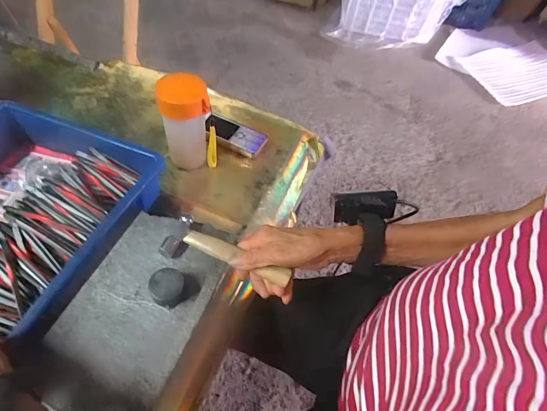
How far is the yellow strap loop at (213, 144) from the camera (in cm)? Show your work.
Endpoints: (212, 125), (212, 168)
Actual span ≈ 6.8 cm
Span in pixels = 168 - 125 = 43 px
Focal length ≈ 330 px
Depth = focal length * actual span / span in pixels = 330 * 6.8 / 43 = 52.2 cm
